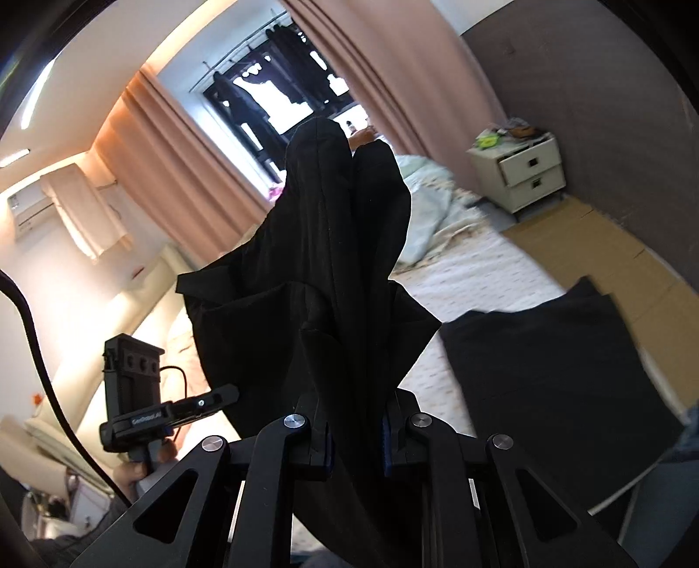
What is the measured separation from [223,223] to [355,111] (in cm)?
157.3

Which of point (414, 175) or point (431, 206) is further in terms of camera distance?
point (414, 175)

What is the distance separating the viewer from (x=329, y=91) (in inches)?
60.57

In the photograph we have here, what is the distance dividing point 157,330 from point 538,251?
7.652ft

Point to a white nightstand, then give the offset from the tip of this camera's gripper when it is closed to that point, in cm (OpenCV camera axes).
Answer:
(519, 171), offset (85.6, -69.9, 93.6)

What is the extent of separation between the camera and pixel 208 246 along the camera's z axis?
189.7cm

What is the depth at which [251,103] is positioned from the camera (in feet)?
5.35

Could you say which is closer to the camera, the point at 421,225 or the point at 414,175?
the point at 421,225

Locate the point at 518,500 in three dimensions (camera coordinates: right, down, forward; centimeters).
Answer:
(3.9, 4.7, 4.0)

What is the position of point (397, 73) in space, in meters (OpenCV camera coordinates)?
(0.263, -1.310, 1.127)

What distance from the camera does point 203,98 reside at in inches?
73.11

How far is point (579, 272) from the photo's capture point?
837 mm

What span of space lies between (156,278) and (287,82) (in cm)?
188.4

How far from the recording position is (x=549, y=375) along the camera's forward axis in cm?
27.4

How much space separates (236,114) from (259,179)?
0.75 m

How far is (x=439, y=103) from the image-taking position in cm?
123.3

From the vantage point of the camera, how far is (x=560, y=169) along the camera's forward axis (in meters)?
1.03

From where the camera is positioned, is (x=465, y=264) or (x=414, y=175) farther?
(x=414, y=175)
